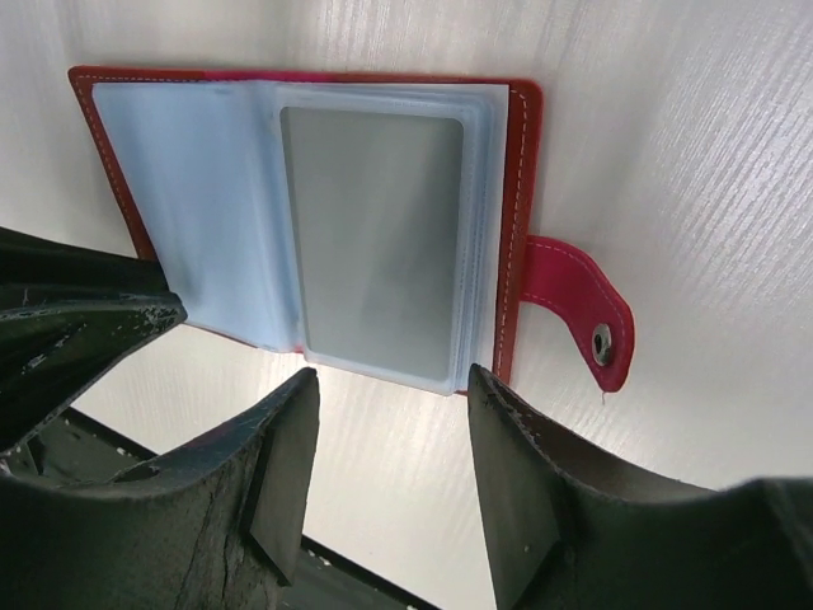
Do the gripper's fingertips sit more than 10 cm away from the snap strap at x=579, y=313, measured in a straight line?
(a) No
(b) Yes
a
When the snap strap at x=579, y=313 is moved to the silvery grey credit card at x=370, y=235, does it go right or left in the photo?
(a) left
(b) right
a
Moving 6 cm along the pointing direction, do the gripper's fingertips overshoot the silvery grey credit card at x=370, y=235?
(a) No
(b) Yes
b
